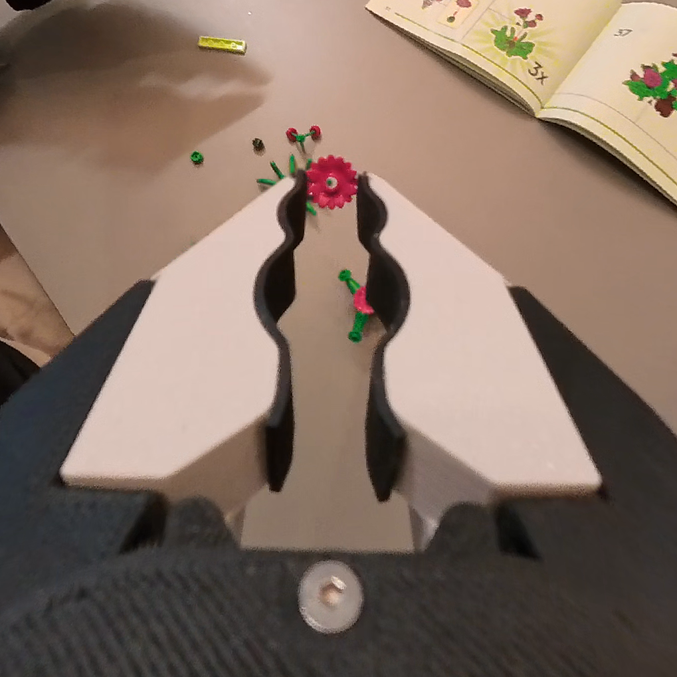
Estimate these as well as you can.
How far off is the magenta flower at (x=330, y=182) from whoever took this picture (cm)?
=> around 14.2 cm
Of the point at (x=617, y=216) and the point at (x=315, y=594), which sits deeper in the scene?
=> the point at (x=617, y=216)
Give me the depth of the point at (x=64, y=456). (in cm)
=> around 7.0 cm
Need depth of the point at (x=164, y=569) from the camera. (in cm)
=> around 5.8 cm
